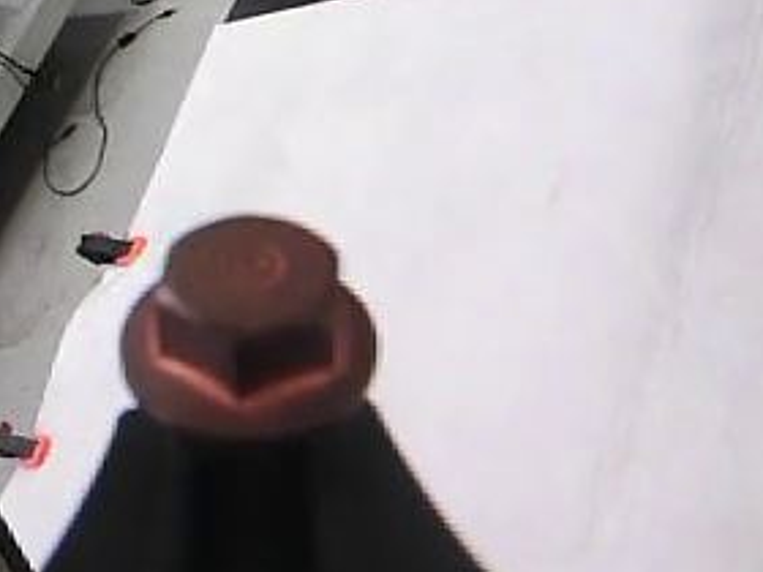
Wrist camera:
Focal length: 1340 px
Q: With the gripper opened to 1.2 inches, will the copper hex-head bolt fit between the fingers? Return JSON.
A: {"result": true}
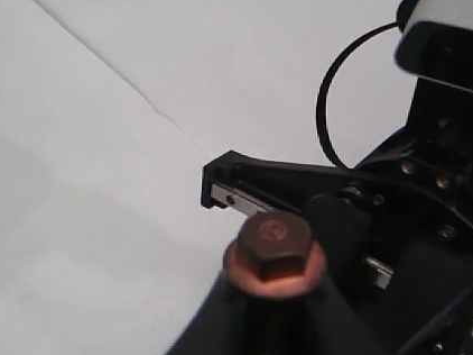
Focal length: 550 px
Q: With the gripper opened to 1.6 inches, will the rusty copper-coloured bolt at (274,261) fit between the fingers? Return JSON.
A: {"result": true}
